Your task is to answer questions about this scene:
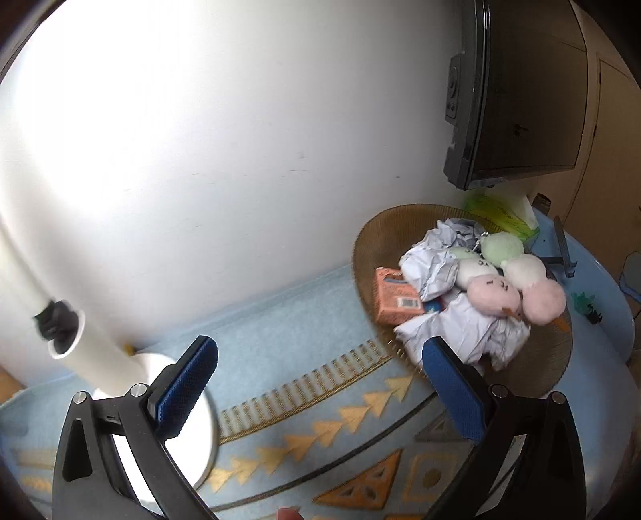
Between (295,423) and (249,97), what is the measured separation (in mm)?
261

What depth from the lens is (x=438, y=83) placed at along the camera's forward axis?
18.3cm

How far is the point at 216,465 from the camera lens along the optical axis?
0.502 feet

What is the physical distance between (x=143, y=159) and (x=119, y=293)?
0.114m

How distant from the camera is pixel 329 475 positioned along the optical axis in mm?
155

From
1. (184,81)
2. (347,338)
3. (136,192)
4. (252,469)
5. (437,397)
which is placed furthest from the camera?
(347,338)

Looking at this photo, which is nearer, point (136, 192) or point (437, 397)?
point (136, 192)

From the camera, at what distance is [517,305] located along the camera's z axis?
16.7 centimetres

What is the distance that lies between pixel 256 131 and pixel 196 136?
4.2cm

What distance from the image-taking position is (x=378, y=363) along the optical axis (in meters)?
0.234

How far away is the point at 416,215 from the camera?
28.7cm

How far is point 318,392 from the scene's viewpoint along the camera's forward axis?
8.37 inches

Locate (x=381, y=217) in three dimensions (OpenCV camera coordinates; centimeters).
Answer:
(7.0, -5.6, 26.5)

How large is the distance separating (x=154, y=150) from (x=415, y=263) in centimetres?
24.3

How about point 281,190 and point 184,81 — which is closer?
point 184,81

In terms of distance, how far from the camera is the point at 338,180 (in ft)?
0.679

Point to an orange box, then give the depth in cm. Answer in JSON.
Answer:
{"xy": [395, 302], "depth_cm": 21.0}

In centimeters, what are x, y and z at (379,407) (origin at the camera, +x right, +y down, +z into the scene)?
(5.8, 13.1, 20.0)
